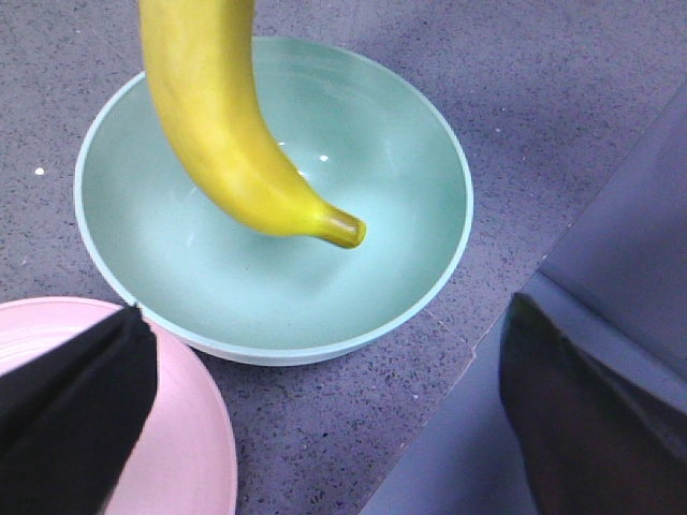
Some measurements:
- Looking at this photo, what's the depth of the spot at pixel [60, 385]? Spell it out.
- Seven centimetres
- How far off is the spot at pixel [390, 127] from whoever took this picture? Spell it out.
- Thirty-three centimetres
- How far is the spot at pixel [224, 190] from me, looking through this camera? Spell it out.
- Twenty-four centimetres
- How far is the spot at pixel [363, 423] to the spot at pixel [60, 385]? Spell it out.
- Twenty-five centimetres
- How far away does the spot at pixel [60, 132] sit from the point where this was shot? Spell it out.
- Thirty-eight centimetres
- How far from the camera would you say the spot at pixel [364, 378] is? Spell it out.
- Thirty-one centimetres
